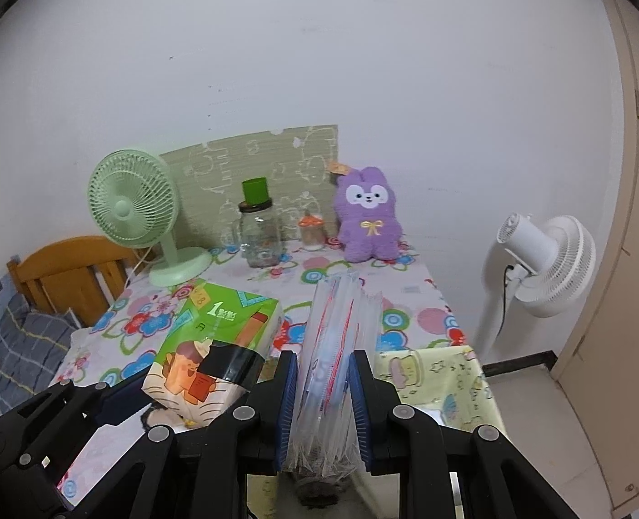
Question: Given the spot at x=121, y=389 and the spot at x=242, y=237, return the one closer to the camera.
Answer: The spot at x=121, y=389

Question: What is the depth separation between the spot at x=271, y=281 and the spot at x=216, y=255, the farther of the two, in centimeters?
Answer: 14.0 centimeters

Question: Give the range difference of the spot at x=514, y=387 relative to the spot at x=181, y=252. Report lengths in centimeters.
Answer: 28.0 centimeters

Question: How far does the spot at x=121, y=389 sit from the spot at x=271, y=281, in centimeters?
Answer: 44.5 centimeters

Question: I'd like the distance from the camera to the spot at x=202, y=396. Report lengths in centimeters.
Answer: 10.5 centimeters

